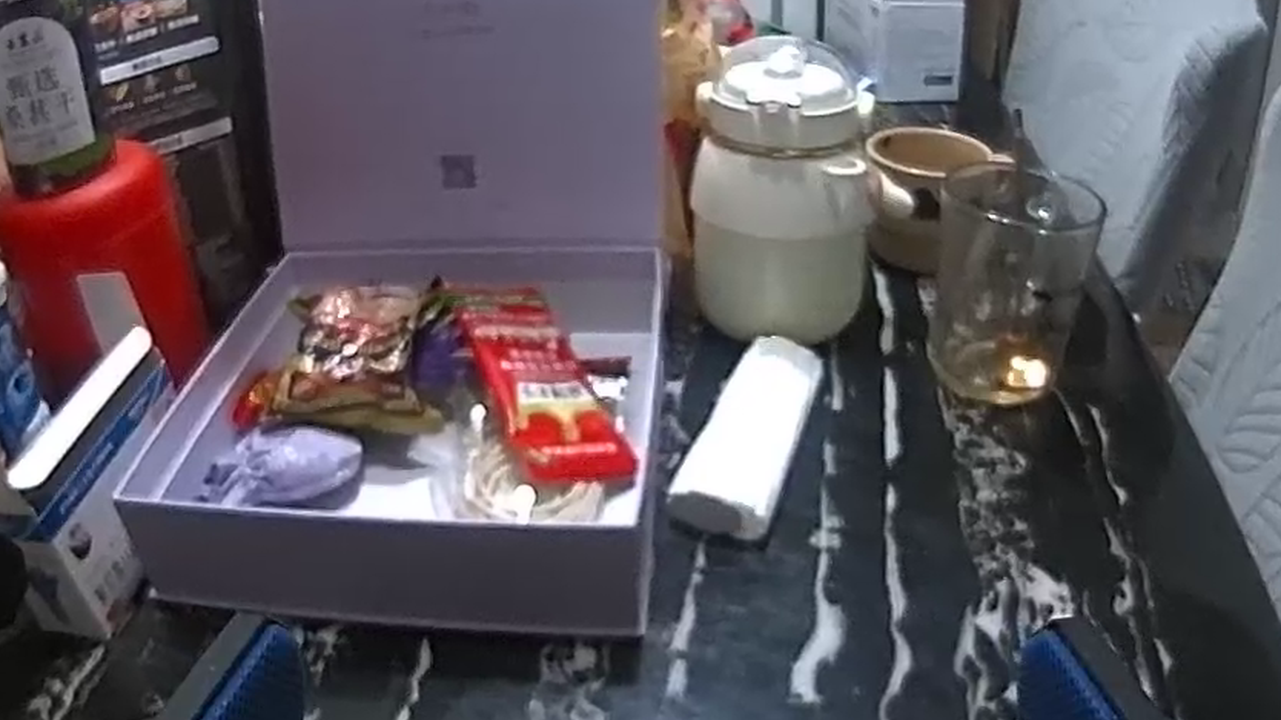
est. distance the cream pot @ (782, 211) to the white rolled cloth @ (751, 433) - 4.6 in.
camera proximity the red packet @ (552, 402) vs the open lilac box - The open lilac box.
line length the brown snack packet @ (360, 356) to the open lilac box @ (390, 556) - 4.5 in.
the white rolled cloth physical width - 1.7 in.
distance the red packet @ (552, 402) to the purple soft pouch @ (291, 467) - 4.8 in.
